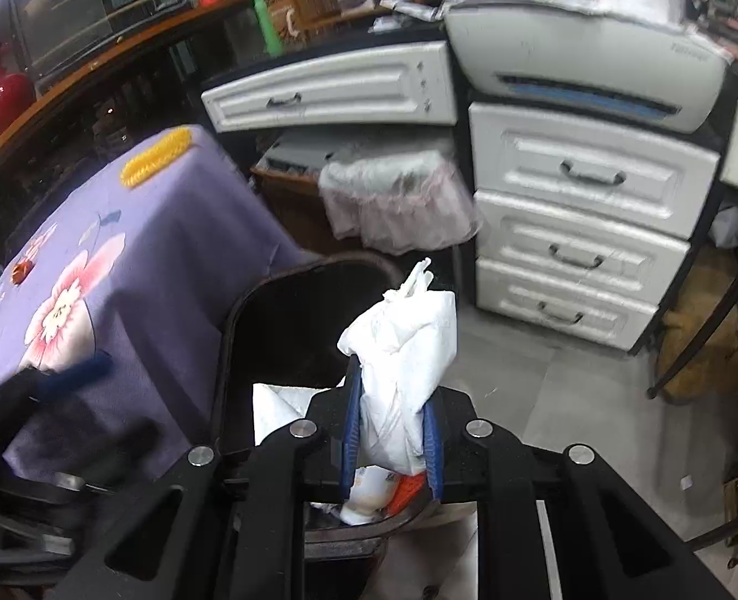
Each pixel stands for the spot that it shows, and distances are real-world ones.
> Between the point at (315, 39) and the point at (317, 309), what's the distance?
Approximately 0.641 meters.
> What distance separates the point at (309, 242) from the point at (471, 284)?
Approximately 0.548 meters.
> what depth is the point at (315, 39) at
Approximately 0.607 meters.
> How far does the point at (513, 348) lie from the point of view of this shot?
Approximately 0.807 meters.
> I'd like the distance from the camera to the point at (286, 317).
Approximately 0.431 meters.
